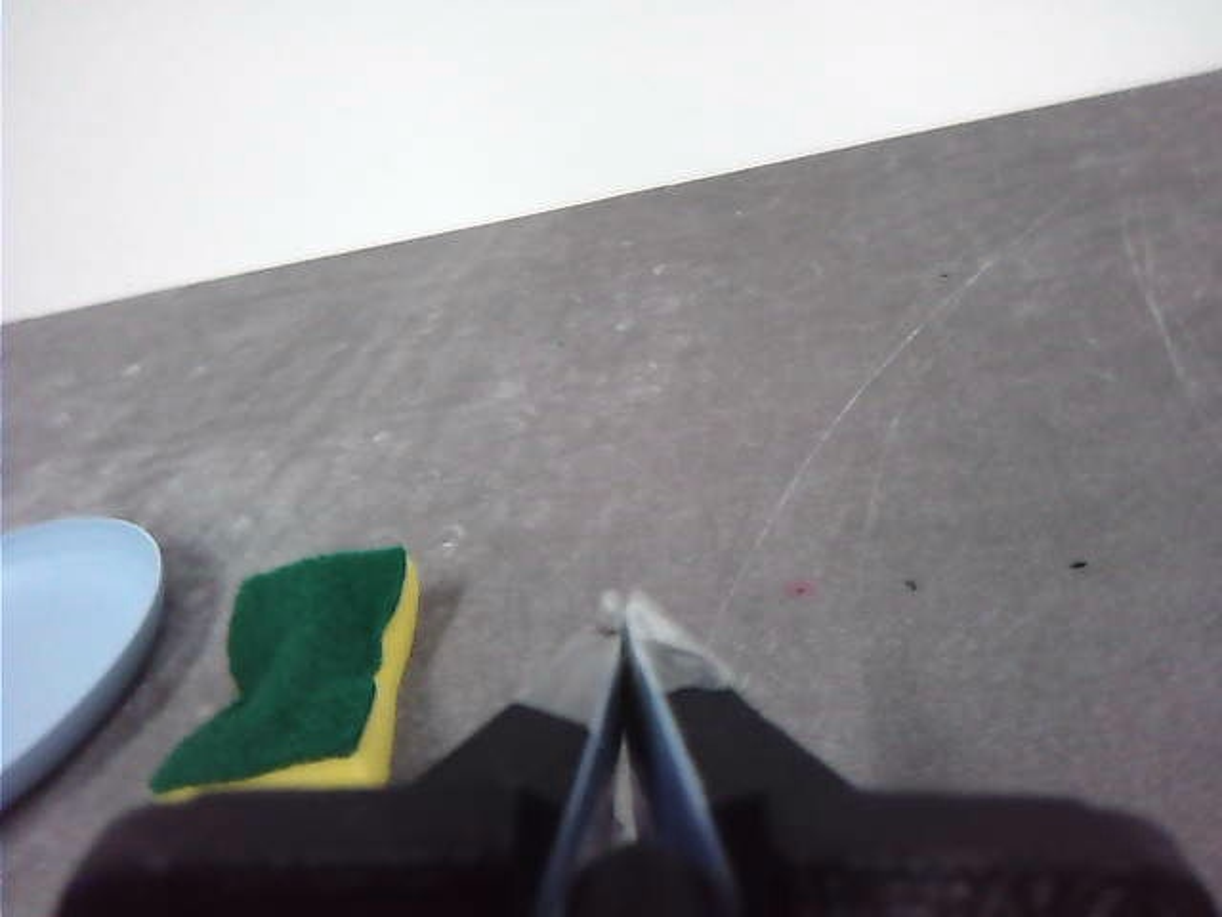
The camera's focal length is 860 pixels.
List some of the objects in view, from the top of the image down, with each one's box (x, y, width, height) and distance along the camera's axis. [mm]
1. light blue plate: [0, 518, 162, 288]; 402 mm
2. green and yellow sponge: [151, 546, 267, 254]; 287 mm

